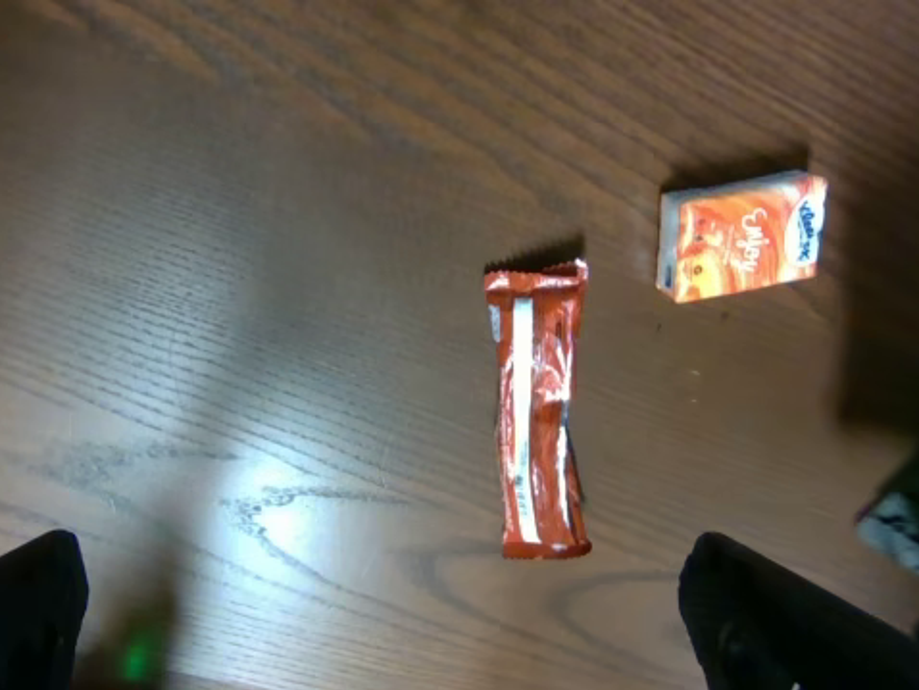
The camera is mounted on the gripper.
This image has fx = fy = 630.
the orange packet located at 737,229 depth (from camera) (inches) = 12
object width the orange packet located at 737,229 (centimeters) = 5
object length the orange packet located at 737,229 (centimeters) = 7
